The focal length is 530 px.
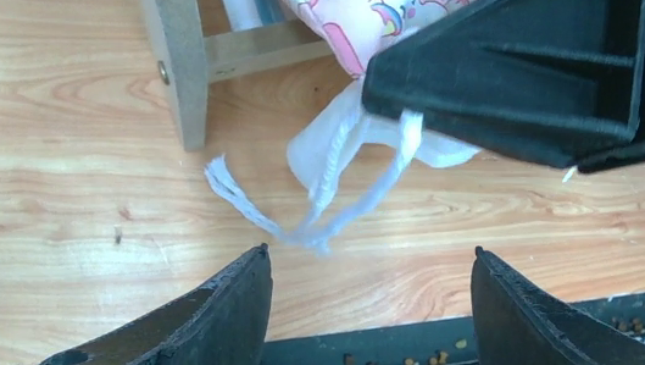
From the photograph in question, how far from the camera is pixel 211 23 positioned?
359 mm

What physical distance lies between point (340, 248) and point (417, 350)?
0.098 metres

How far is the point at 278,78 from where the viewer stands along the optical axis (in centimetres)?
37.1

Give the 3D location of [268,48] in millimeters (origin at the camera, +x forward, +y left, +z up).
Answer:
(247, 24, 61)

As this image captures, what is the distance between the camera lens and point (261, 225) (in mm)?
347

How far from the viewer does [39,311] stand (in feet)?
1.061

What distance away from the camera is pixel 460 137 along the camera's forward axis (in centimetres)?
17.2

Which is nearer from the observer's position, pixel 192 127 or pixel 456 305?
pixel 192 127

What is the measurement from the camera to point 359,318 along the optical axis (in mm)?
363

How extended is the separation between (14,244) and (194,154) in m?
0.115

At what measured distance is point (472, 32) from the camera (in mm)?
158

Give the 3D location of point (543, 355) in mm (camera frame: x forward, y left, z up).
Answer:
(82, -36, -28)

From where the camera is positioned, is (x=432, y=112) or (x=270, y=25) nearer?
(x=432, y=112)

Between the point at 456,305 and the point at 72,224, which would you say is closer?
the point at 72,224

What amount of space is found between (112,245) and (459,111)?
25.5cm

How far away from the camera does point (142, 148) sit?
347 millimetres

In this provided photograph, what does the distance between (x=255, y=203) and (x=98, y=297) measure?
0.361 feet

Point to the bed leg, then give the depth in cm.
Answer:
[170,22], 17.8 cm
